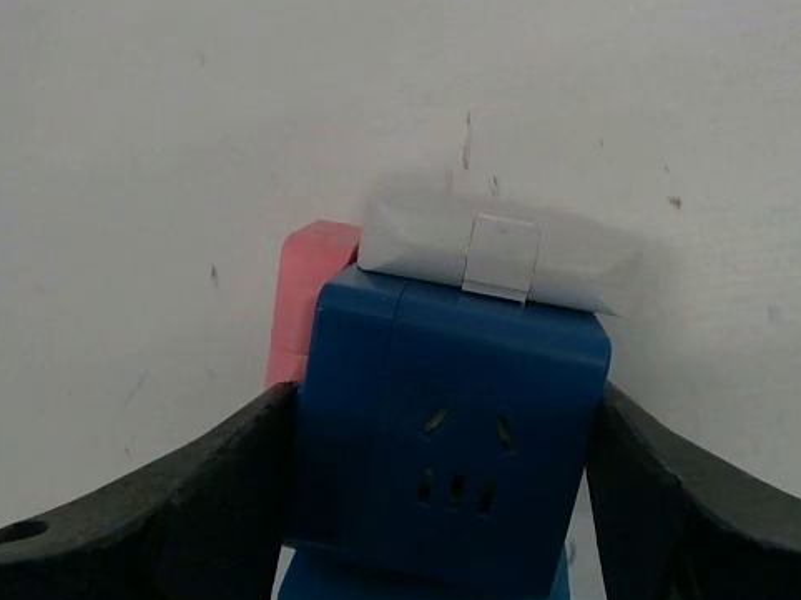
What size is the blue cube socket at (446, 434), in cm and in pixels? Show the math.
Physical size ≈ 5.6 cm
Endpoints: (299, 405), (581, 461)
Size in pixels = sqrt((581 - 299)^2 + (461 - 405)^2) = 288 px
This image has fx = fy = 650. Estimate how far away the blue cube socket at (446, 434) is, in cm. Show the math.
Depth = focal length * physical size / size in pixels = 650 * 5.6 / 288 = 12.6 cm
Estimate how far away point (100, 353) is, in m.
0.23
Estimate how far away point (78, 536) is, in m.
0.07
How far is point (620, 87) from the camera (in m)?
0.20
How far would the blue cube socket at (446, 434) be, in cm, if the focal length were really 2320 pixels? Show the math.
Depth = focal length * physical size / size in pixels = 2320 * 5.6 / 288 = 45.1 cm
